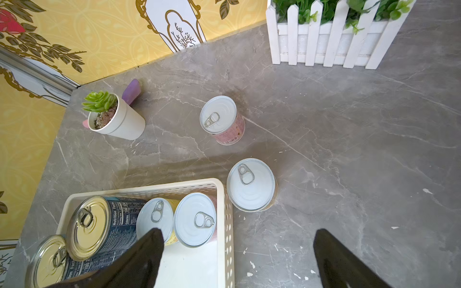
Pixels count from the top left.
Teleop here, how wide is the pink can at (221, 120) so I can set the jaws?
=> My estimate is 7.0 centimeters.
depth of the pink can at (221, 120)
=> About 30.5 centimeters from the camera.
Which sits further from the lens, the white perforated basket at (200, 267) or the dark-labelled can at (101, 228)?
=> the white perforated basket
